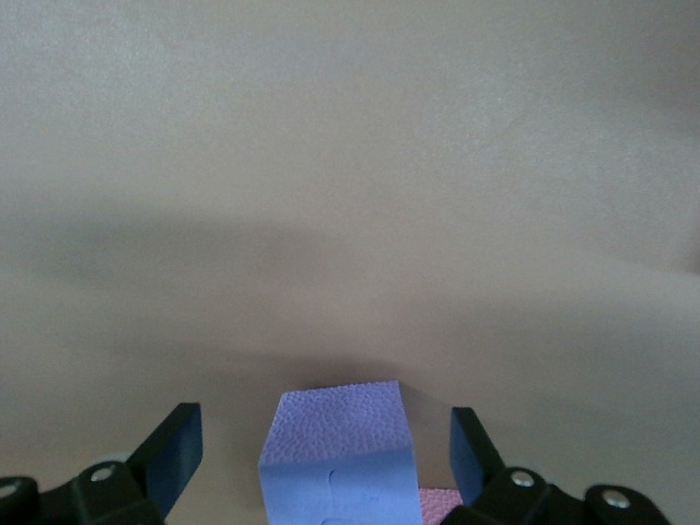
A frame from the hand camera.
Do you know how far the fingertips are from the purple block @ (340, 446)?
About 1.3 centimeters.
